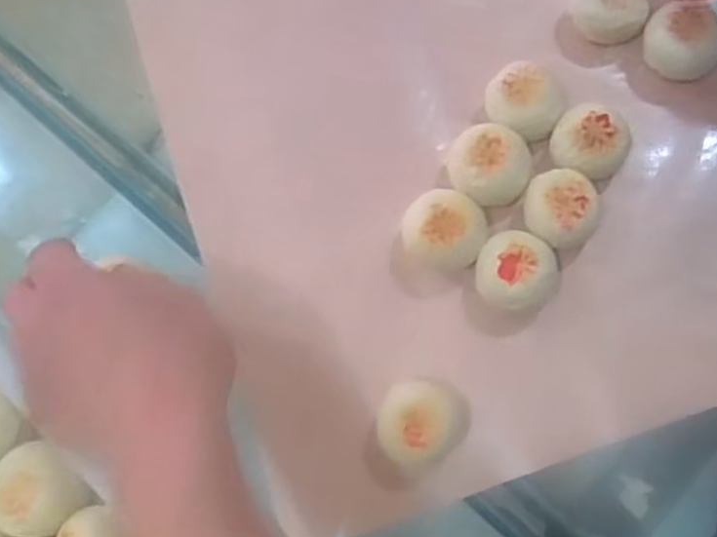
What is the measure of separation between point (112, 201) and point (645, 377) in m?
0.36

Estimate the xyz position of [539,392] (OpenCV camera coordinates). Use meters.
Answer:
(0.110, 0.075, 0.454)

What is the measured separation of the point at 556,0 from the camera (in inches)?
20.02

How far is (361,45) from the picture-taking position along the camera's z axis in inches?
19.74

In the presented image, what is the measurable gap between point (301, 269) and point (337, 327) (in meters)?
0.04

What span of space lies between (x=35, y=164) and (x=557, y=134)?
334 millimetres

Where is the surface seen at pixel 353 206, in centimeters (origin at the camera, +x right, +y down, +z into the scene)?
(-0.2, -4.0, 50.2)

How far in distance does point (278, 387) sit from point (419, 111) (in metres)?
0.20

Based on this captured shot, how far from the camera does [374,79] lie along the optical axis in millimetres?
499

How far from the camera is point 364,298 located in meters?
0.49

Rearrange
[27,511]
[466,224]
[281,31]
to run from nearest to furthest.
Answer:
[27,511], [466,224], [281,31]

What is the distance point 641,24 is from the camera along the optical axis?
470mm

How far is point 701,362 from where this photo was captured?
0.44 metres

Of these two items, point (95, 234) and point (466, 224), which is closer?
point (466, 224)

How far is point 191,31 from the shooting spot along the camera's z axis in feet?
1.67

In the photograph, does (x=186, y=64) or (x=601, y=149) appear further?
(x=186, y=64)

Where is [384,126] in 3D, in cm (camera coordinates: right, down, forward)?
(1.8, -9.1, 50.0)

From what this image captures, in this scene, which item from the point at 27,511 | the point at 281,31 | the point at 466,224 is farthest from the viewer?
the point at 281,31

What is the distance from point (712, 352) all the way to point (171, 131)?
1.181 feet

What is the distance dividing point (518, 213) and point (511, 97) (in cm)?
7.0

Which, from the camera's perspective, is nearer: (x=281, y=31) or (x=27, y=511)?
(x=27, y=511)

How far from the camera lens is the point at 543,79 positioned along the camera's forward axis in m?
0.46

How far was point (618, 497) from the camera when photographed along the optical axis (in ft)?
1.42
